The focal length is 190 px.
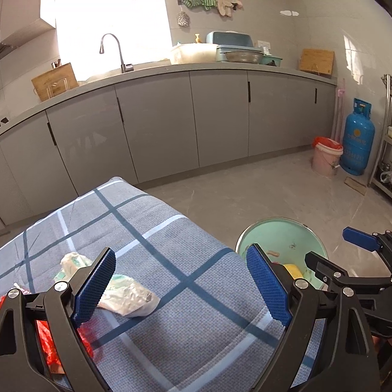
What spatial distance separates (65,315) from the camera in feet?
0.15

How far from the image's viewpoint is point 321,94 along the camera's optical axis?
1.28 meters

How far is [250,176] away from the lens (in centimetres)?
131.2

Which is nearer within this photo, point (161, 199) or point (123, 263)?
point (123, 263)

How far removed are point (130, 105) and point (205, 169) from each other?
672mm

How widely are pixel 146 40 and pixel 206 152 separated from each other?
3.527ft

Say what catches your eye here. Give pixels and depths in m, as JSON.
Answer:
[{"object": "crumpled white wrapper", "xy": [124, 296], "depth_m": 0.156}, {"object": "tap", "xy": [123, 66], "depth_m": 1.054}, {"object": "grey-blue checked cloth", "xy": [181, 241], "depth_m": 0.269}]

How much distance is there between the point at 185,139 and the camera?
1134 mm

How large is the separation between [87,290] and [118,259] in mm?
199

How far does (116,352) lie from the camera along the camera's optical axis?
13.7cm

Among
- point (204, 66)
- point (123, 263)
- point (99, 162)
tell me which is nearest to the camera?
point (123, 263)

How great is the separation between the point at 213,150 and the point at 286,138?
27.81 inches

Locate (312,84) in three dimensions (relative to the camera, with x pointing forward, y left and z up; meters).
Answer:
(1.187, -1.050, 0.976)

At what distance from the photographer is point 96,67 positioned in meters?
1.05

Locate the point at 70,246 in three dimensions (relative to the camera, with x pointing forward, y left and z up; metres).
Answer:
(0.260, 0.216, -0.089)

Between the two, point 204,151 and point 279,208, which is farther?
point 204,151

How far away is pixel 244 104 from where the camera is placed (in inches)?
44.19

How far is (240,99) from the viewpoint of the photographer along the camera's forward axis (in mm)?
1095
